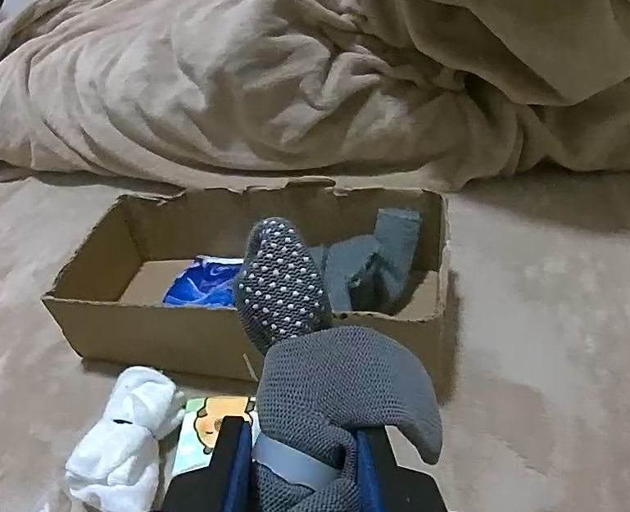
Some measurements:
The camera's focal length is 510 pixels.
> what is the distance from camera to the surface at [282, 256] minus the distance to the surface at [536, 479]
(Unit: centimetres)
-8.7cm
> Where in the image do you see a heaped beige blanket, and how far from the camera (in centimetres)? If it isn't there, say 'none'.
[432, 33], 38.8cm
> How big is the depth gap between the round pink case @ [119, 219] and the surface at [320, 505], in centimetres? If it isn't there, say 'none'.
none
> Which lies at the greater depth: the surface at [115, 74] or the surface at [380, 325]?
The surface at [115, 74]
